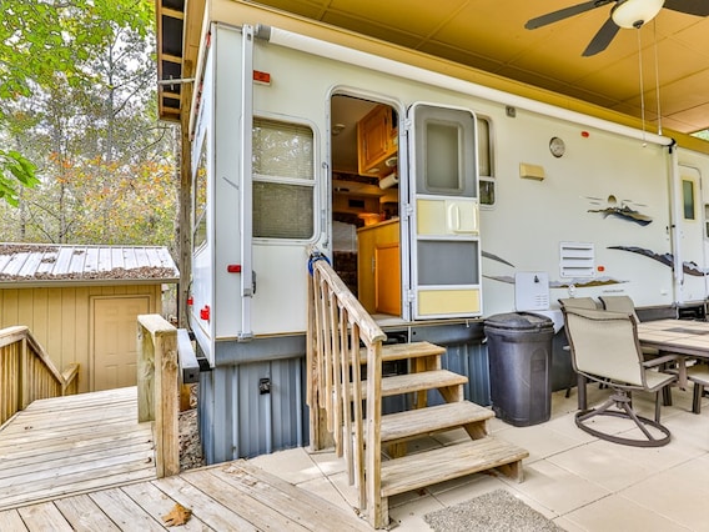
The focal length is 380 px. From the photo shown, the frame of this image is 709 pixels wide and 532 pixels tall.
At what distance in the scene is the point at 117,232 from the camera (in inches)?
447

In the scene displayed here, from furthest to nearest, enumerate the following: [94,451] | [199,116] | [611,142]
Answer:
1. [611,142]
2. [199,116]
3. [94,451]

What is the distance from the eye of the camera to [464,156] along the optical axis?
345 cm

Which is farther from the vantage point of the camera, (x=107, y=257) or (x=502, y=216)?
(x=107, y=257)

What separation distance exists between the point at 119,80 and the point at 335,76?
10.9 m

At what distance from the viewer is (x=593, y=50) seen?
3.39 metres

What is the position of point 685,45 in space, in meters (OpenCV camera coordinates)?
(3.67, -2.44, 4.27)

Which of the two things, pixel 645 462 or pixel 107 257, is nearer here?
pixel 645 462

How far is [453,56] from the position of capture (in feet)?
14.9

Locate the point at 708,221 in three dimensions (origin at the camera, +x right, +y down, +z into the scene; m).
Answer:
(5.40, -0.68, 5.89)

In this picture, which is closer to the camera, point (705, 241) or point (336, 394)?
point (336, 394)

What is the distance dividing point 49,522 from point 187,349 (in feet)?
4.30

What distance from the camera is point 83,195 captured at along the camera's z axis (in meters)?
10.9

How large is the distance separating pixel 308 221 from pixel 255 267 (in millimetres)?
549

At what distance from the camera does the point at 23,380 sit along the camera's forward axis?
156 inches

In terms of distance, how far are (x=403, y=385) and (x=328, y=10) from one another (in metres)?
3.52

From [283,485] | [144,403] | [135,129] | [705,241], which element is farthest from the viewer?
[135,129]

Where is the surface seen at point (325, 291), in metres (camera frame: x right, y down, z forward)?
(-0.18, 0.16, 2.38)

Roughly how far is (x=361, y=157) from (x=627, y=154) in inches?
133

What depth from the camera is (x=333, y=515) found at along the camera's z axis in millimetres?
1968

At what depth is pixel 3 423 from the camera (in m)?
3.46

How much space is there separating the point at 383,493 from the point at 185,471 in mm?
1341

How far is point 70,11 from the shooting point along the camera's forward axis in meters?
7.92
